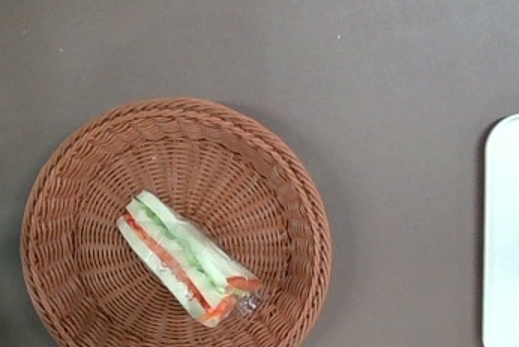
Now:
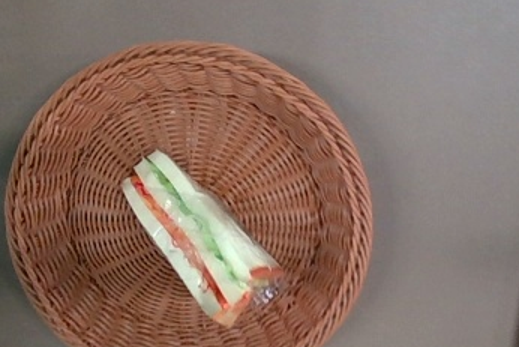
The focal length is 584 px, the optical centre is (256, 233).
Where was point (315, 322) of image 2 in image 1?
[293, 323]
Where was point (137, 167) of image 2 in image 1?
[128, 206]
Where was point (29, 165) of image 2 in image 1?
[38, 214]
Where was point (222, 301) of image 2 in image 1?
[206, 306]
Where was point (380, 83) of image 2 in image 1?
[325, 115]
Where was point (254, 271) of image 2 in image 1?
[230, 279]
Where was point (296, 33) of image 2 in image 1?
[249, 83]
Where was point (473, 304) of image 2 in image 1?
[433, 296]
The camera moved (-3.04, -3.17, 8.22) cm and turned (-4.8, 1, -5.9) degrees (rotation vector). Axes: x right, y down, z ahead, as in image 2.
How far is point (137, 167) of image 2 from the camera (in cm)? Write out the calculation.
In image 1: (128, 206)
Lens distortion: small
With the camera's turn undone = (128, 206) rotated by (4.8, -1, 5.9) degrees = (122, 143)
Disparity in y = 143 - 167 = -24 px
Pixels from centre = 143 - 233 = -90 px
Depth = (focal length * move down - pixels from centre * move ahead) / disparity = (584 * (-3.17) - (-90) * 8.22) / (-24) = (-1851.28 - (-739.8)) / (-24) = -1111.48 / (-24) = 46.3 cm
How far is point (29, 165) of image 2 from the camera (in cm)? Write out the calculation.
In image 1: (38, 214)
Lens distortion: small
With the camera's turn undone = (38, 214) rotated by (4.8, -1, 5.9) degrees = (30, 141)
Disparity in y = 141 - 165 = -24 px
Pixels from centre = 141 - 233 = -92 px
Depth = (focal length * move down - pixels from centre * move ahead) / disparity = (584 * (-3.17) - (-92) * 8.22) / (-24) = (-1851.28 - (-756.24)) / (-24) = -1095.04 / (-24) = 45.6 cm
